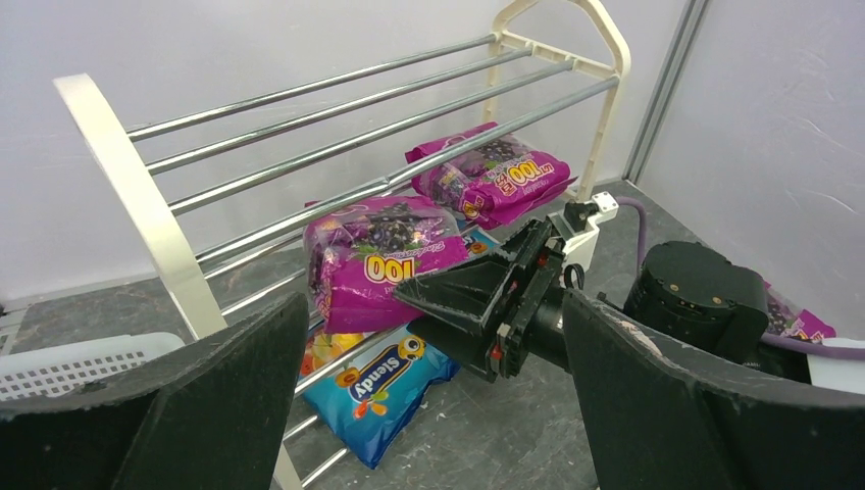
To line the gripper up with the magenta-purple candy bag near (386, 240), it needs to move 5 centimetres left.
Depth-wise, along the approach, the magenta bag near (503, 179) lies in front of the fingers by 29 centimetres.
Looking down the gripper's axis, the fingertips are behind the magenta-purple candy bag near (386, 240) by 18 centimetres.
The arm's lateral step to align the jaws with the magenta bag near (503, 179) is 8 centimetres right.
